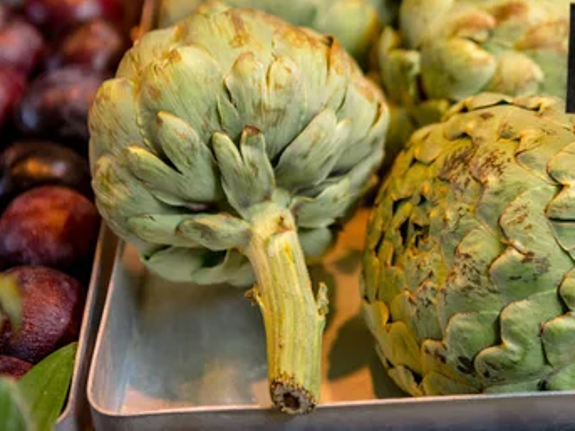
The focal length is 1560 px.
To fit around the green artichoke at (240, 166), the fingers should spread 11.4 cm.
